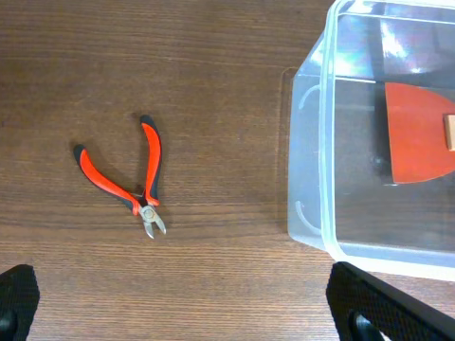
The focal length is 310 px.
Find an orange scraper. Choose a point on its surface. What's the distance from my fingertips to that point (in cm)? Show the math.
Where the fingertips would meet: pixel (182, 280), depth ≈ 9.5 cm
Orange scraper: pixel (437, 135), depth ≈ 29.7 cm
Forward = object depth - fingertip depth = 29.7 - 9.5 = 20.2 cm
Right of the fingertips ≈ 24.6 cm
Down from the fingertips ≈ -6.8 cm
Straight-line distance = √(forward² + right² + down²) = √(20.2² + 24.6² + (-6.8)²) = 32.5 cm
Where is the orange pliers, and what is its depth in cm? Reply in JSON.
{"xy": [142, 203], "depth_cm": 27.5}
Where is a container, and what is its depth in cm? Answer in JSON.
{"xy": [404, 228], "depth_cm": 28.3}
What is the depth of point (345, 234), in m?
0.281
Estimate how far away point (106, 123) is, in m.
0.293
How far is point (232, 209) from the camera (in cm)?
28.2
